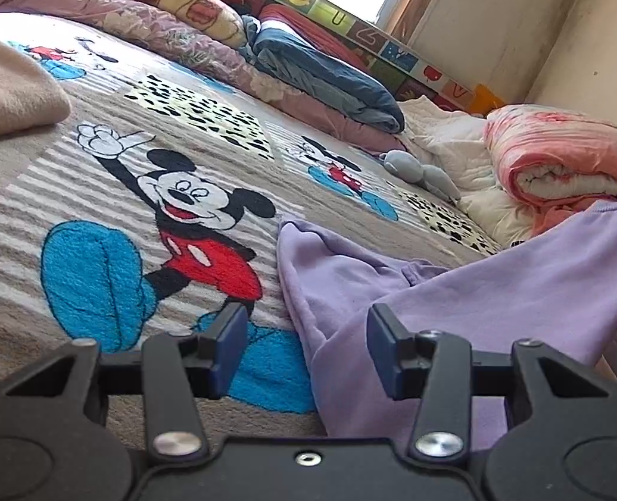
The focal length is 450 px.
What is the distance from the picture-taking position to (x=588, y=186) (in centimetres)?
100.2

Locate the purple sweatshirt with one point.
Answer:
(456,298)

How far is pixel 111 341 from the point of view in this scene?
8.94 inches

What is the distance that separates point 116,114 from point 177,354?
1.770 feet

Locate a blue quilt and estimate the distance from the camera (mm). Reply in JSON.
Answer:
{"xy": [325, 78], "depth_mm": 1301}

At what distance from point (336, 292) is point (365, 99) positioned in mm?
1127

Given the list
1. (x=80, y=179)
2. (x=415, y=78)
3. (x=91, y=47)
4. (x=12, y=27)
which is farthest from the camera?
(x=415, y=78)

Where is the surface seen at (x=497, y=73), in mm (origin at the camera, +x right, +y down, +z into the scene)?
(925, -846, 1901)

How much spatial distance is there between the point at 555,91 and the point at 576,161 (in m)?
1.09

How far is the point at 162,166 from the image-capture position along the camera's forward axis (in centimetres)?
47.3

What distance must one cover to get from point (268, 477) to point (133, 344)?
20.1cm

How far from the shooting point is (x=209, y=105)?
866 mm

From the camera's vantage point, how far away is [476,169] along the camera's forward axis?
1.41 m

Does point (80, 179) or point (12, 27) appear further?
point (12, 27)

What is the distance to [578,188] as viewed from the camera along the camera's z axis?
1.01m

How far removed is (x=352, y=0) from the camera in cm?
172.8

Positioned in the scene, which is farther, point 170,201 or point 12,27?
point 12,27

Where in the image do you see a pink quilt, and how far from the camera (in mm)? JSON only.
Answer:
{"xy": [575, 168], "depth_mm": 1004}

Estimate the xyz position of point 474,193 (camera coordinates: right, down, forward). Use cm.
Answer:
(49.9, -16.5, 126.6)

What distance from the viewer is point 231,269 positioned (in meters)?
0.36
